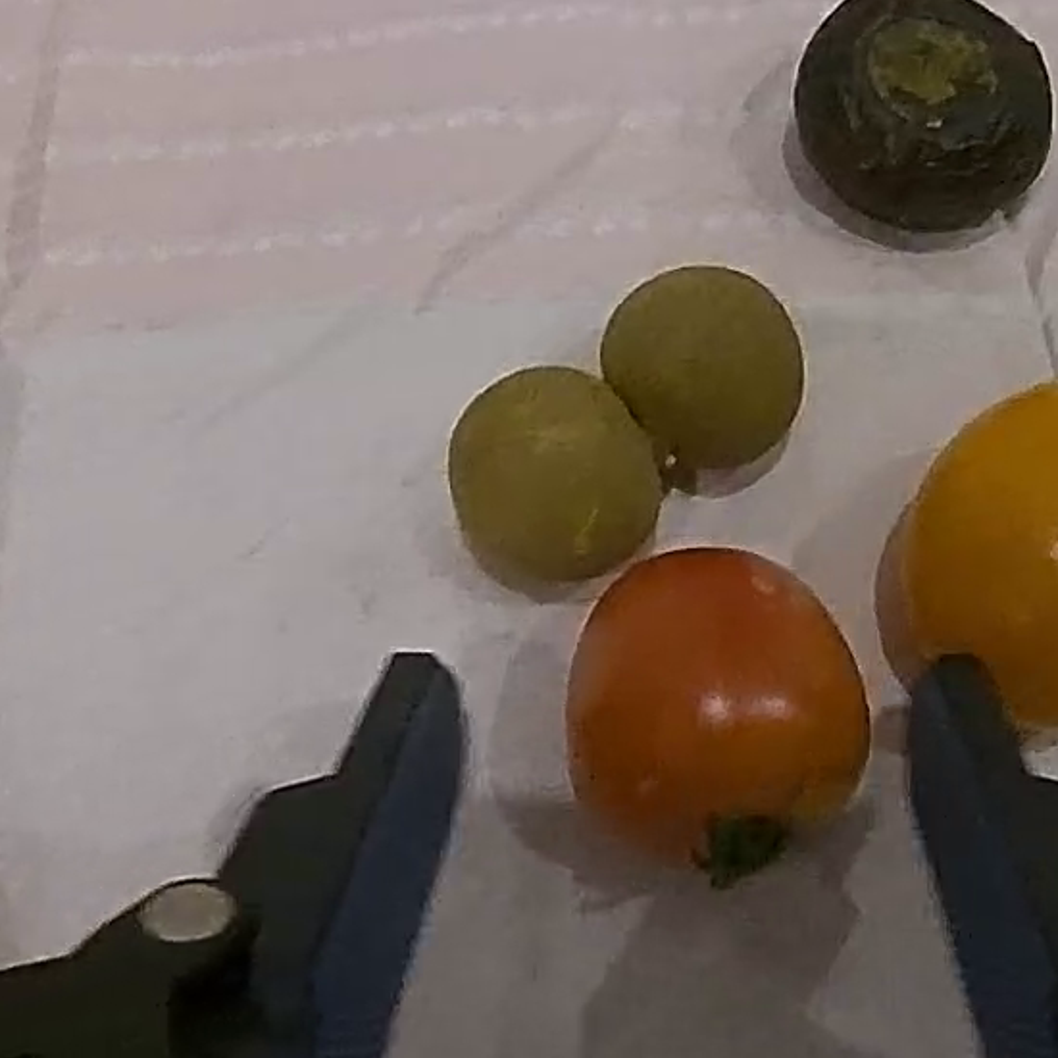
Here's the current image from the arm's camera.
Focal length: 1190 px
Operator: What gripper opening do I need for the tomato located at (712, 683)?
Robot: around 3.1 centimetres
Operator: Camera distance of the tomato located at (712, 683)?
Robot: around 11.1 centimetres
